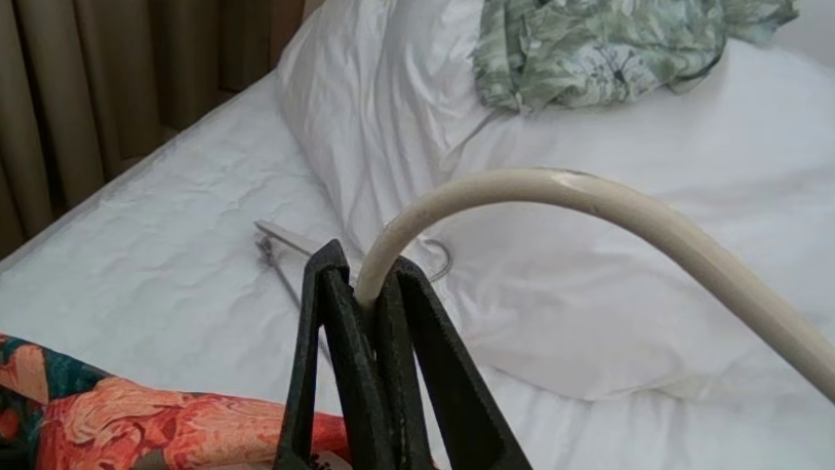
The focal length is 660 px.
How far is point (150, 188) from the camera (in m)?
1.14
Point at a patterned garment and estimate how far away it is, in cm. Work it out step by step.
Pixel: (610, 14)
Endpoints: (481, 17), (796, 17)
Apparent span = 796 - 481 = 315 px
Physical span ~ 42.6 cm
Depth = focal length * physical span / apparent span = 660 * 42.6 / 315 = 89.3 cm
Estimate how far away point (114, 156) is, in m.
1.82
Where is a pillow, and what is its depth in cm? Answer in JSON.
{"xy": [834, 11], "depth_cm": 109.2}
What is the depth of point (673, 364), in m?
0.90
